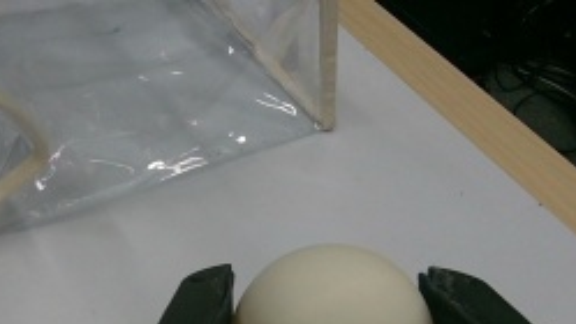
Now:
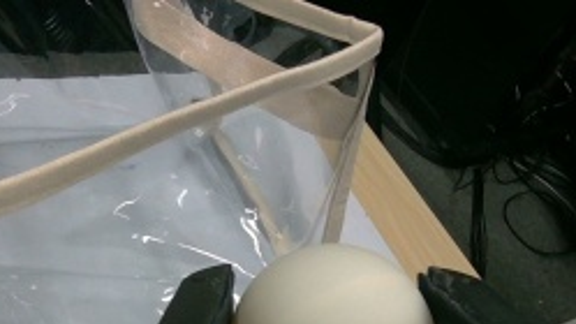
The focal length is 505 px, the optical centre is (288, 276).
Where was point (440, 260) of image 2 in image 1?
[451, 88]
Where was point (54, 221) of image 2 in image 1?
[48, 75]
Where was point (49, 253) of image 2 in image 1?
[48, 102]
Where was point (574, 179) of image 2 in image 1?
out of view
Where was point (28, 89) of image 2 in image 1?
out of view
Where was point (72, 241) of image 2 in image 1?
[69, 91]
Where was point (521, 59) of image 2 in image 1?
out of view
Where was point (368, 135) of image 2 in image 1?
out of view
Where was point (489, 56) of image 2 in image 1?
out of view
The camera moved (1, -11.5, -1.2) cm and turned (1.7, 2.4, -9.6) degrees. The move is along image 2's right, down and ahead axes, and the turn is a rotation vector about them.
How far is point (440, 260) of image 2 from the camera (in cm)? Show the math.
Match in image 1: (451, 88)
Lens distortion: small
Without the rotation = (451, 88) rotated by (-1.7, -2.4, 9.6) degrees = (454, 134)
Shift in y = 134 − 260 = -126 px
Pixels from centre = 134 − 276 = -142 px
Depth = (focal length × move down − pixels from centre × move ahead) / shift = (505 × (-11.5) − (-142) × (-1.2)) / (-126) = (-5807.5 − 170.4) / (-126) = -5977.9 / (-126) = 47.4 cm
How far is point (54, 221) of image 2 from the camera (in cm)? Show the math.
Match in image 1: (48, 75)
Lens distortion: small
Without the rotation = (48, 75) rotated by (-1.7, -2.4, 9.6) degrees = (61, 49)
Shift in y = 49 − 221 = -172 px
Pixels from centre = 49 − 276 = -227 px
Depth = (focal length × move down − pixels from centre × move ahead) / shift = (505 × (-11.5) − (-227) × (-1.2)) / (-172) = (-5807.5 − 272.4) / (-172) = -6079.9 / (-172) = 35.3 cm
